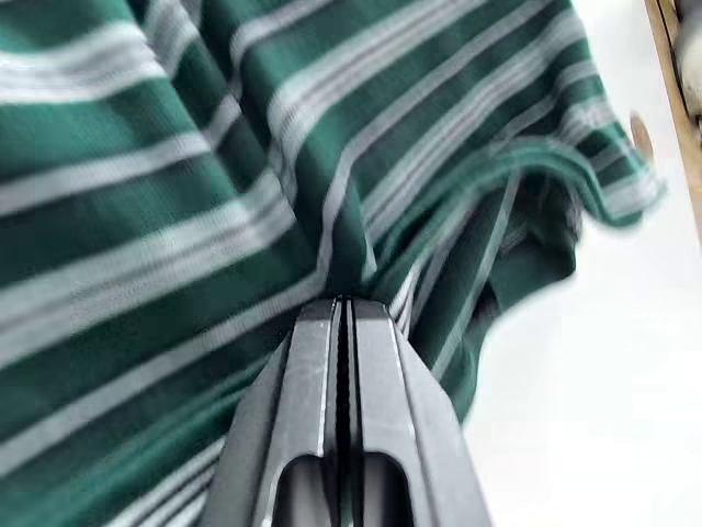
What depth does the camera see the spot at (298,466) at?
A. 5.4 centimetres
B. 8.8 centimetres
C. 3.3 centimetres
A.
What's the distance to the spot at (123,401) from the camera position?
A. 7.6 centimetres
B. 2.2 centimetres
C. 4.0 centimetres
A.
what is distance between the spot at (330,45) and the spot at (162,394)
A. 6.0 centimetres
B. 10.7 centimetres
B.
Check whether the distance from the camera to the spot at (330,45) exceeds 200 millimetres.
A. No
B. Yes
A.
